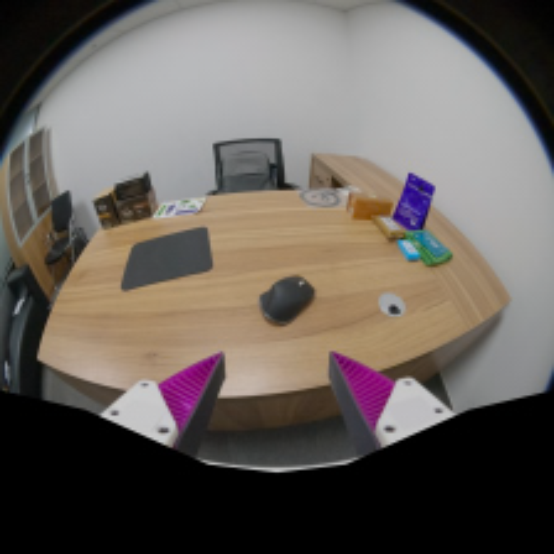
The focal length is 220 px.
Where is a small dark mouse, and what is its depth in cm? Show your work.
Location: (288, 298)
Edges: (274, 284), (297, 313)
Apparent span = √((297 - 274)² + (313 - 284)²) = 37 px
Physical span ≈ 6.9 cm
Distance from the camera = focal length · physical span / apparent span = 220 · 6.9 / 37 = 41.0 cm
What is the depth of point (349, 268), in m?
0.510
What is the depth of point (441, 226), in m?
0.722
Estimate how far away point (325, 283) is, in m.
0.474
